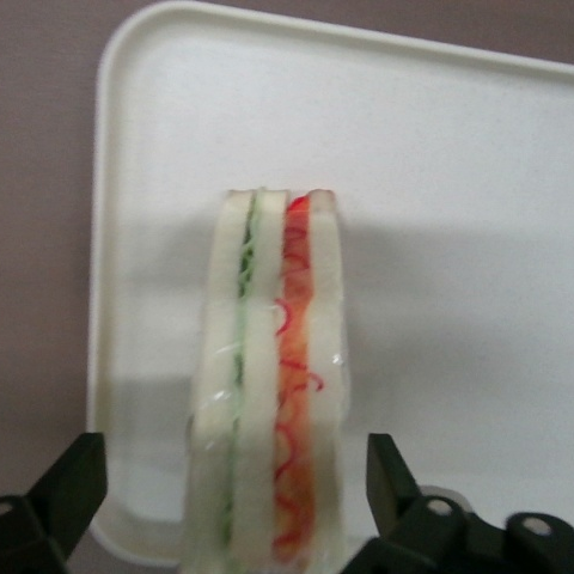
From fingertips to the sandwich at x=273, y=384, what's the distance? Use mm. roughly 29 mm
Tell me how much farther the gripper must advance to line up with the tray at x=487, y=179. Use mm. roughly 60 mm
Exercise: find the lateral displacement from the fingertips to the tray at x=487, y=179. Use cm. right by 10.8 cm
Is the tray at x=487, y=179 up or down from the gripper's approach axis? up
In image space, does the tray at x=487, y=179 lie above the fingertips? yes
